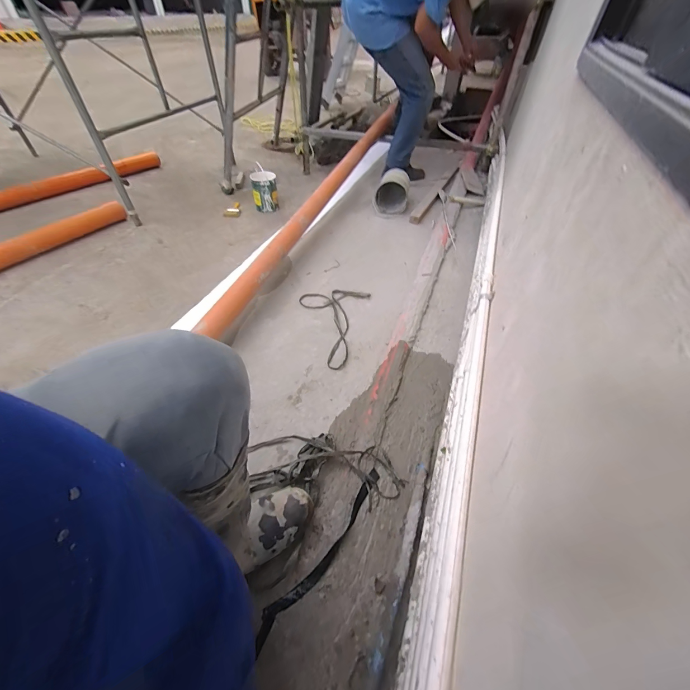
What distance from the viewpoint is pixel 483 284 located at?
2.908ft

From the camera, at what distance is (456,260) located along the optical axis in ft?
4.70

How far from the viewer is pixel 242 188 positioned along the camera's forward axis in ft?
8.43

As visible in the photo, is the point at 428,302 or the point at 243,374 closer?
the point at 243,374

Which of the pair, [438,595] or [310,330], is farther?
[310,330]

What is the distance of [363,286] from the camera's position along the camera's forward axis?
1.30 meters

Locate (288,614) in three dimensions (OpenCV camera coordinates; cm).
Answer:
(-10.8, 51.5, 60.3)

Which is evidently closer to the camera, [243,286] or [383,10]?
[243,286]

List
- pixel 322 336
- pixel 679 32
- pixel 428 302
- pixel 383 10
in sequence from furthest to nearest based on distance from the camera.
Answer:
pixel 383 10 → pixel 428 302 → pixel 322 336 → pixel 679 32

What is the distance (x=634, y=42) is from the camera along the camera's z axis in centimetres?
50.1

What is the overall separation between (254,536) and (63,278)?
1746 millimetres

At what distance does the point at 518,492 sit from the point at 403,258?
120.8 centimetres

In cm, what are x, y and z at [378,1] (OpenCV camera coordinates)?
(14.8, -150.5, 138.1)

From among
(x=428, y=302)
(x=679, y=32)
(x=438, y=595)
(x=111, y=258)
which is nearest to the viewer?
(x=438, y=595)

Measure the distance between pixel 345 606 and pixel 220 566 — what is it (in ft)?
1.47

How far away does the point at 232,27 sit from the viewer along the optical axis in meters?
1.76

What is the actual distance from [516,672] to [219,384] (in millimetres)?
384

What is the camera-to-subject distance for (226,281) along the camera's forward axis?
1.32 metres

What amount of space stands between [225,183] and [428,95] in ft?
5.22

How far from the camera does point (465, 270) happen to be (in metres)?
1.39

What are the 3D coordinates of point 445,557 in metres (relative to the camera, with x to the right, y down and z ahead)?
(0.143, 0.302, 0.447)

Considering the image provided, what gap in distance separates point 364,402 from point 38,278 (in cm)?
184.0

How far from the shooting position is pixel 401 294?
4.131 feet
